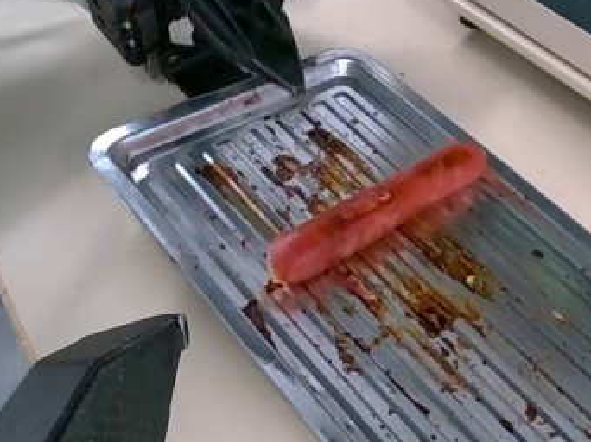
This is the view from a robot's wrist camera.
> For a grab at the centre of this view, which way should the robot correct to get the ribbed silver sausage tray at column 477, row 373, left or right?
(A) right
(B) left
A
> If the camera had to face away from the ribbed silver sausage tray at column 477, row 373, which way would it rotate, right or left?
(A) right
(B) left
B
